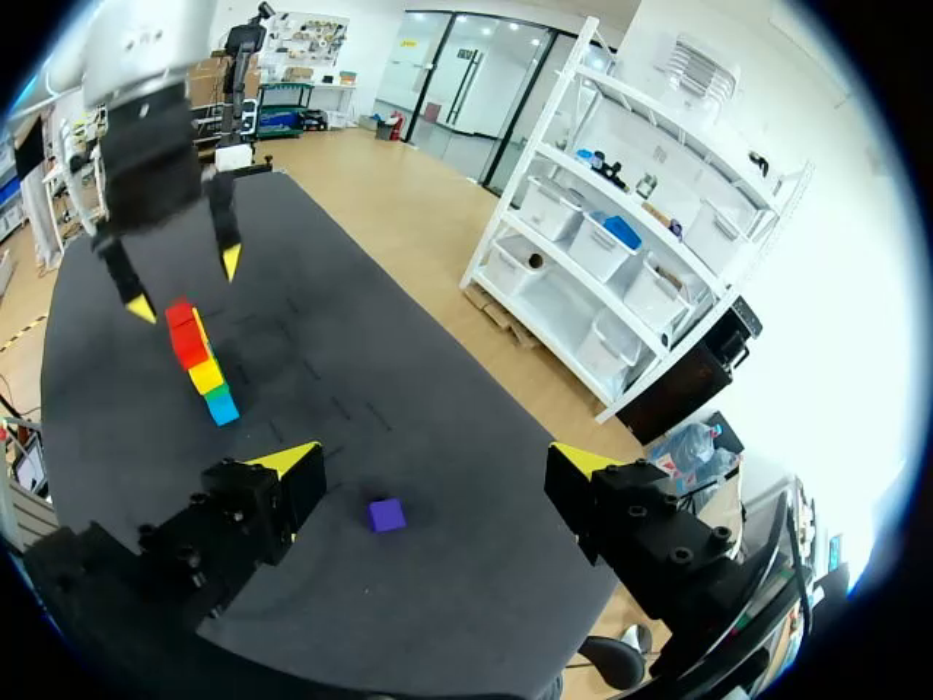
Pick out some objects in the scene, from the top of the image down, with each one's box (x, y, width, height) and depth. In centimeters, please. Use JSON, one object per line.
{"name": "white metal shelf", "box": [538, 143, 188, 155], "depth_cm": 102.5}
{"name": "white plastic bin", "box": [519, 176, 64, 65], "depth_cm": 127.0}
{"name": "white metal shelf", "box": [503, 211, 165, 146], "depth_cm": 131.5}
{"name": "white plastic bin", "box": [569, 214, 67, 69], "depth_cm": 118.5}
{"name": "white plastic bin", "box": [485, 235, 65, 61], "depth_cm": 149.6}
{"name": "white plastic bin", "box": [622, 254, 70, 80], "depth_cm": 109.7}
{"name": "white metal shelf", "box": [472, 268, 149, 137], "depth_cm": 163.9}
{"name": "white plastic bin", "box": [577, 309, 64, 79], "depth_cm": 131.9}
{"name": "red block", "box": [169, 319, 41, 51], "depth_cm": 20.5}
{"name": "yellow block", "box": [188, 356, 37, 39], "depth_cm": 23.3}
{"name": "blue block", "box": [206, 384, 33, 42], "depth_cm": 26.2}
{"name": "clear plastic bottle", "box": [649, 423, 73, 71], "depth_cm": 115.0}
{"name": "purple cube", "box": [369, 499, 38, 33], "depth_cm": 26.0}

